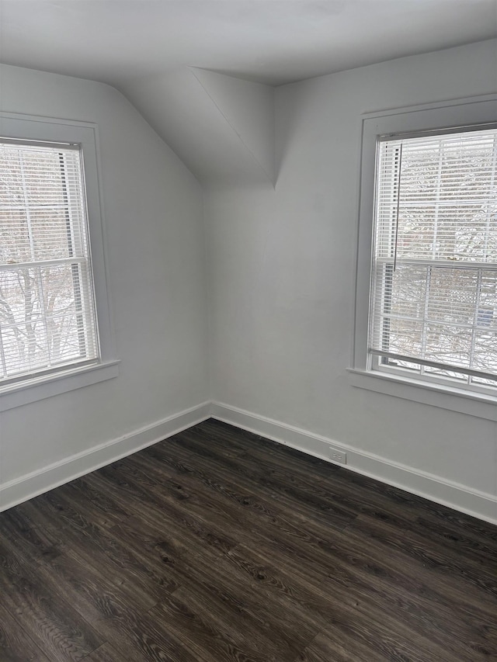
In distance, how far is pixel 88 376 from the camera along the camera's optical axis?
3.16 metres

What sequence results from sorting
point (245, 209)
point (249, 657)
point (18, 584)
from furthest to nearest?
1. point (245, 209)
2. point (18, 584)
3. point (249, 657)

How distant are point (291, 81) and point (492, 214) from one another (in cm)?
145

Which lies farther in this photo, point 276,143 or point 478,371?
point 276,143

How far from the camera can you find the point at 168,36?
2145 millimetres

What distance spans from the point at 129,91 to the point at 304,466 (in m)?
2.65

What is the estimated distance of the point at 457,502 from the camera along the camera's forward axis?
276 cm

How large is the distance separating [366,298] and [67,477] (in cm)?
220

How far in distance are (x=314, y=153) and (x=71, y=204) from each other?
152 cm

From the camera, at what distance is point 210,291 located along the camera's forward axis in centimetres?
387

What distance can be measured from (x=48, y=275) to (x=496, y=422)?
2.65 metres

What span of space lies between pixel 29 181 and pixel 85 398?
1368 mm

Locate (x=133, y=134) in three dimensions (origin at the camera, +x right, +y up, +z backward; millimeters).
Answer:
(-756, 1289, -3193)

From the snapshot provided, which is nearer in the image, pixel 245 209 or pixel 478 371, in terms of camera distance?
pixel 478 371

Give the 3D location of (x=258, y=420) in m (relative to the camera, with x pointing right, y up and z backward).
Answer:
(0.07, -0.68, -3.72)

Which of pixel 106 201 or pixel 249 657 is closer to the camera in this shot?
pixel 249 657

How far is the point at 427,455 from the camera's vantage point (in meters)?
2.85

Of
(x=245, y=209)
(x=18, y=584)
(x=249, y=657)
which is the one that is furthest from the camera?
(x=245, y=209)

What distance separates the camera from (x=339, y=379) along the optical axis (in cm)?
318

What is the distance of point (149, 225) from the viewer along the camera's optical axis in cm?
338

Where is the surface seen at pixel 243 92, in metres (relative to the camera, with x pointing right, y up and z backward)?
(-0.03, 1.43, -2.92)

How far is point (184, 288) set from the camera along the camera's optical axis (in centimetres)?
371

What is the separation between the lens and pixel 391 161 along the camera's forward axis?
8.96 feet
